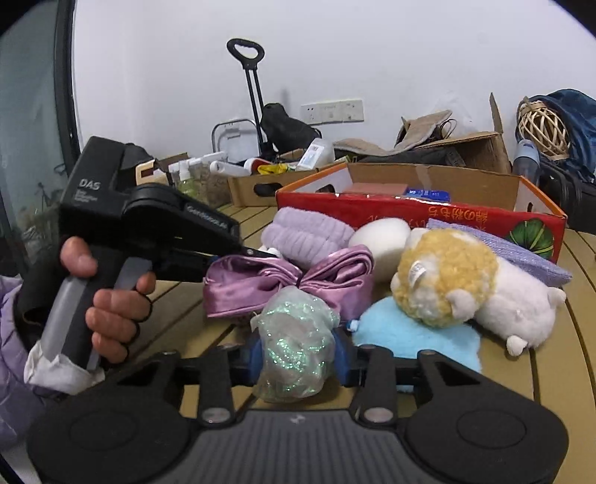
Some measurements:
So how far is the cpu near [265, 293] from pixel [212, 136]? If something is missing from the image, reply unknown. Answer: unknown
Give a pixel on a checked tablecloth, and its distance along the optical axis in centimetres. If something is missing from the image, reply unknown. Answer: unknown
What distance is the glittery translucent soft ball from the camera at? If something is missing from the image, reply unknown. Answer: 11.8 cm.
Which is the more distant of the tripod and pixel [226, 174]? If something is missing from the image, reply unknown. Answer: unknown
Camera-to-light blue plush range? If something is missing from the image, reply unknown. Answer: 13.8 cm.
